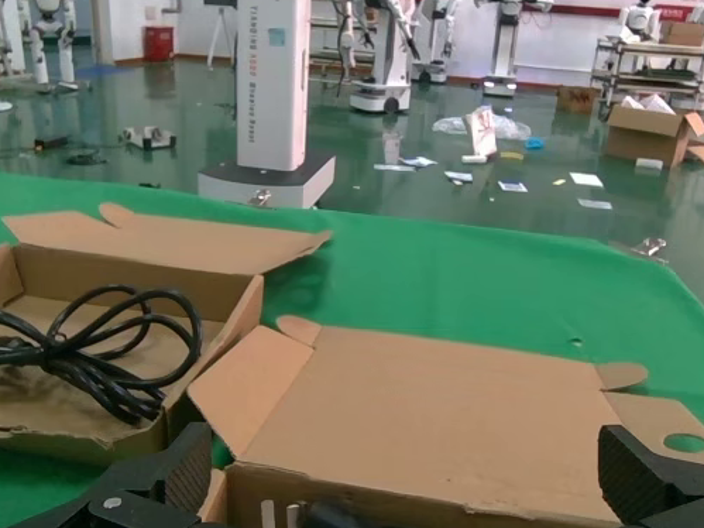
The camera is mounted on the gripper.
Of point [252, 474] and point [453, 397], point [252, 474] is higher.
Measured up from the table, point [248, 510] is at 1.5 inches.
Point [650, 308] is 0.0 inches above the table.
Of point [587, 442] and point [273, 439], point [273, 439] is higher.
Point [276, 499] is 1.8 inches above the table.
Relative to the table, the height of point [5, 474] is 0.0 inches.
